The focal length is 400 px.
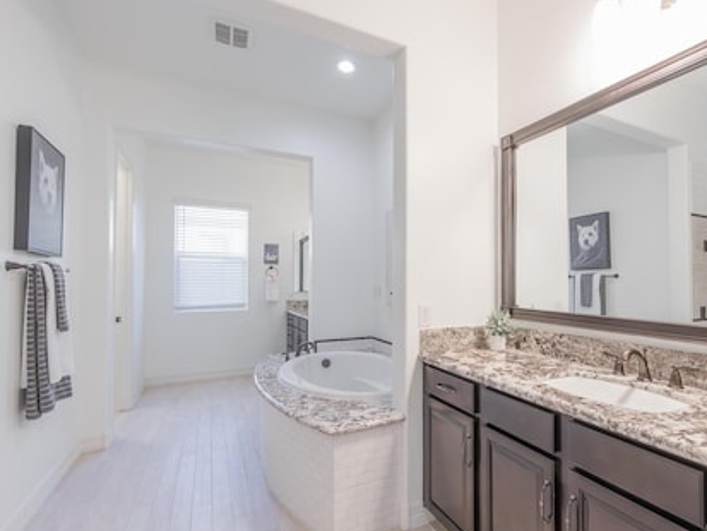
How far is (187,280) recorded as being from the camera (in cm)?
532

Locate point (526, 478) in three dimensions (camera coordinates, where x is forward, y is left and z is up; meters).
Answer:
(1.32, -0.62, -0.76)

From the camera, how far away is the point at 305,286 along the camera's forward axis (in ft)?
18.3

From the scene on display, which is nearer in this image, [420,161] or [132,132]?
[420,161]

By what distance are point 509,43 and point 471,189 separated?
0.86 m

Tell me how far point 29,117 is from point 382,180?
2.55 m

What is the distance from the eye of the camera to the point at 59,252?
2683 millimetres

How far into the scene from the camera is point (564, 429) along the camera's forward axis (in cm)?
117

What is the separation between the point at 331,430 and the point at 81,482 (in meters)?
1.86

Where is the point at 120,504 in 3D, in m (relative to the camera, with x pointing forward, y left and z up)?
(2.40, 1.28, -1.35)

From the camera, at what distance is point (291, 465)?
2.22 meters

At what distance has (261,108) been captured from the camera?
12.3ft

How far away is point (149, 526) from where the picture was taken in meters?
2.17

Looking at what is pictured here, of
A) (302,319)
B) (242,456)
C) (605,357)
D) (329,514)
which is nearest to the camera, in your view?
(605,357)

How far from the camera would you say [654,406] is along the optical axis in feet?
3.92

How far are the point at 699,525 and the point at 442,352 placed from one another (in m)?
1.30

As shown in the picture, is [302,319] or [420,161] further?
[302,319]

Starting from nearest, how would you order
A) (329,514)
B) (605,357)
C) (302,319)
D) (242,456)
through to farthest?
1. (605,357)
2. (329,514)
3. (242,456)
4. (302,319)

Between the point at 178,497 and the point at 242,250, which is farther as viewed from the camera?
the point at 242,250

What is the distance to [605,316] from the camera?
1.62 m

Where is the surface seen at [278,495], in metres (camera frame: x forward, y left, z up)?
(2.35, 0.41, -1.34)

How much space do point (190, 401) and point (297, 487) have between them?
8.50 ft

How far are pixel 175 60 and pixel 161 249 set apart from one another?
2.55 meters
